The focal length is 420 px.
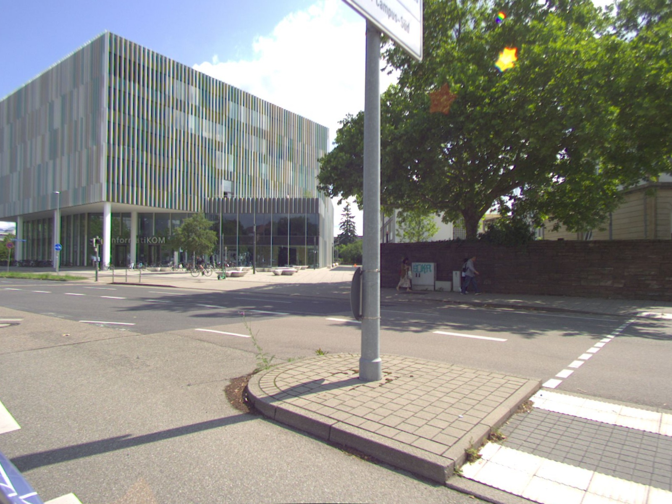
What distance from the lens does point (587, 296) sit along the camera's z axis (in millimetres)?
17117

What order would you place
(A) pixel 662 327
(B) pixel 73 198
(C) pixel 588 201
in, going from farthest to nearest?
(B) pixel 73 198
(C) pixel 588 201
(A) pixel 662 327

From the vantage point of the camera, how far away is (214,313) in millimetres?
11417

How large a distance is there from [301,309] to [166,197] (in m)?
48.9

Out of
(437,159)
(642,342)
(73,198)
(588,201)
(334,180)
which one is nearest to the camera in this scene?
(642,342)

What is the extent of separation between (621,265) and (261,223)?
49240 mm

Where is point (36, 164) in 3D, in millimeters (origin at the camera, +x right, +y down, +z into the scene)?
(-44475, -12666, 61080)

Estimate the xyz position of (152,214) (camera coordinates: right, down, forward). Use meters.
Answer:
(-26.96, -5.33, 60.82)

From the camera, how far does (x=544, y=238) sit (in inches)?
733

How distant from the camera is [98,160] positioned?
4982 cm

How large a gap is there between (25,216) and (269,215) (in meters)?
40.2

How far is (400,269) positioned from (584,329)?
11.2 meters

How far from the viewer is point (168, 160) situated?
56.0 meters

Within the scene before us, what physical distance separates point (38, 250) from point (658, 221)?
283 ft

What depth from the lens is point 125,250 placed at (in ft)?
200

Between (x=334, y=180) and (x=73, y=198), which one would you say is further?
(x=73, y=198)

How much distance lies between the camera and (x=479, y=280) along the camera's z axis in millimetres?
19624

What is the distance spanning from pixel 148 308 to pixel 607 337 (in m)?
11.8

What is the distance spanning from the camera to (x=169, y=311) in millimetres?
11902

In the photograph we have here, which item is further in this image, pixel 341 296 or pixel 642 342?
pixel 341 296

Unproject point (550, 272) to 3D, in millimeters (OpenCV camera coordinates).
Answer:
(9114, 857, 18063)

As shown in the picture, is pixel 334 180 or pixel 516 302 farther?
pixel 334 180

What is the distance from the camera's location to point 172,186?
56.5 m
